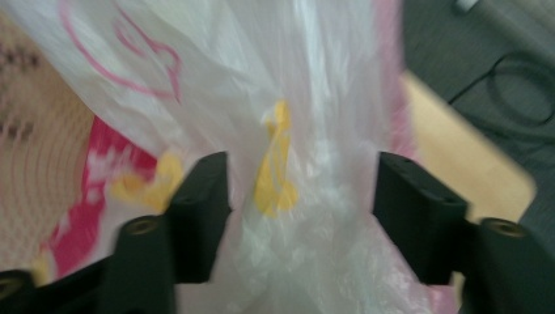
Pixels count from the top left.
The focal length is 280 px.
How far away from the viewer does the spot at pixel [450, 49] sit? Round it.
around 1.19 metres
Give me the range from the camera to the spot at pixel [525, 183]. Round it.
around 0.41 metres
Pick the nearer of the spot at pixel [500, 161] and the spot at pixel [182, 225].
the spot at pixel [182, 225]
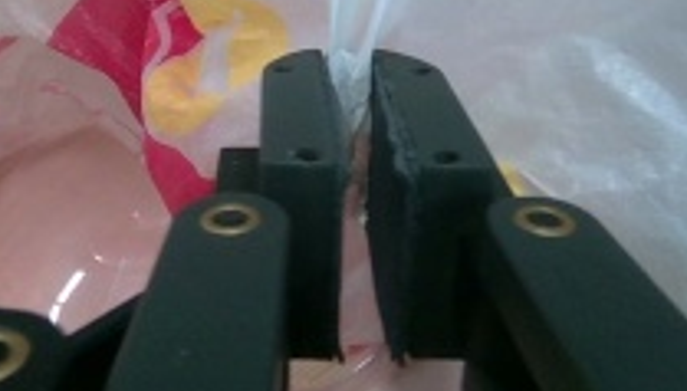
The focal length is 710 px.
How far away from the viewer does the spot at pixel [248, 238] sit? Round it.
around 0.07 metres
Give me the range from the camera to the spot at pixel [251, 228]. Round it.
around 0.07 metres
Pick the nearer of the spot at pixel [672, 349] and the spot at pixel [425, 175].
the spot at pixel [672, 349]
